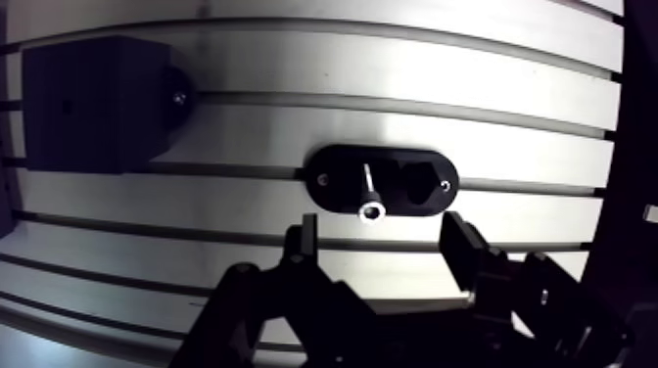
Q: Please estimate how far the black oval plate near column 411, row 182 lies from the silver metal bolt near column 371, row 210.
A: 0.033 metres
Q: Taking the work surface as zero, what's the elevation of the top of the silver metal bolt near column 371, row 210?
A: 0.057 metres
